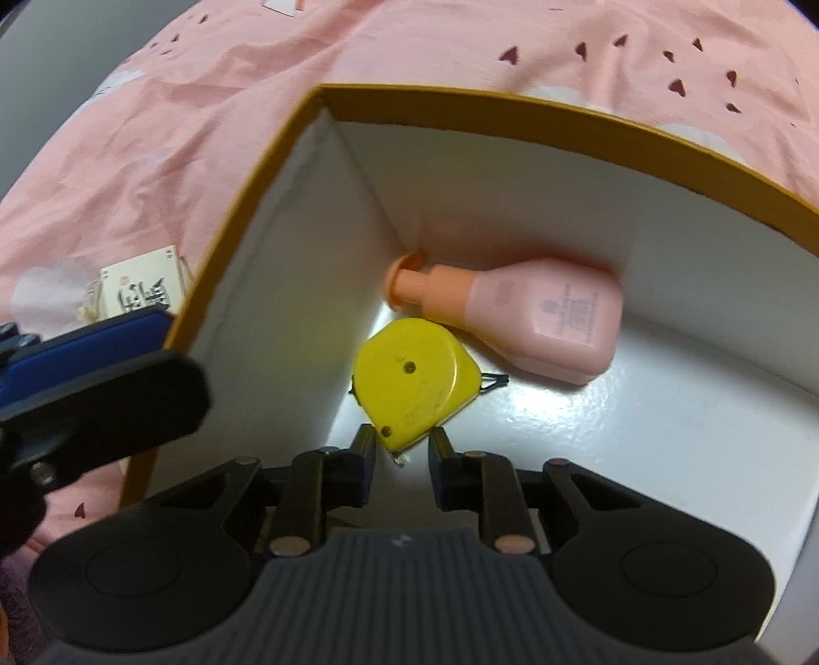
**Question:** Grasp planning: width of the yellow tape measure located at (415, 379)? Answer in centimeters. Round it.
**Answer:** I'd say 5 centimeters.

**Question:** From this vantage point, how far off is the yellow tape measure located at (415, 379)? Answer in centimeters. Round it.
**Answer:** I'd say 17 centimeters.

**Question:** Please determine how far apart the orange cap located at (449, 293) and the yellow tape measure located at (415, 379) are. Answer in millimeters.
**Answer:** Straight line: 39 millimeters.

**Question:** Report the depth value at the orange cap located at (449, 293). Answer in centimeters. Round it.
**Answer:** Roughly 16 centimeters.

